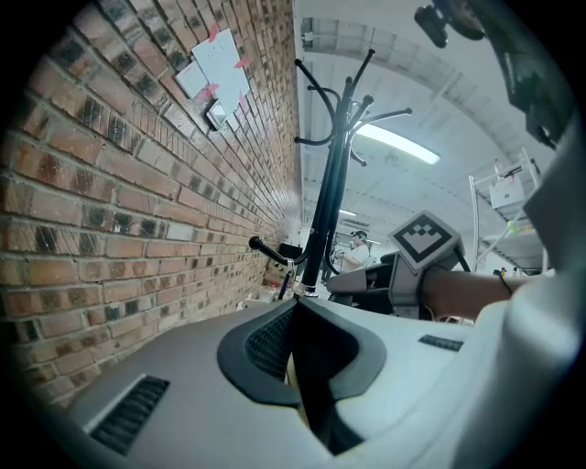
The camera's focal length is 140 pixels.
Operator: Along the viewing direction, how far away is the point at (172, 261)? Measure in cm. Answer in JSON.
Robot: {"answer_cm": 37.1}
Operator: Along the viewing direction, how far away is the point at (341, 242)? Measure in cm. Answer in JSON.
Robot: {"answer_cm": 430.4}
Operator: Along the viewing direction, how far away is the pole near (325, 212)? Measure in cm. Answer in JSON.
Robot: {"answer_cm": 27.5}
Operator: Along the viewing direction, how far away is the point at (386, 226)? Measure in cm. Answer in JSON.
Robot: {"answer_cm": 410.7}
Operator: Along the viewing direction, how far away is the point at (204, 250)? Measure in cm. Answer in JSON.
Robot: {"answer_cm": 53.6}
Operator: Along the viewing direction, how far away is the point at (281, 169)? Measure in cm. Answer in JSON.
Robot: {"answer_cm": 128.1}
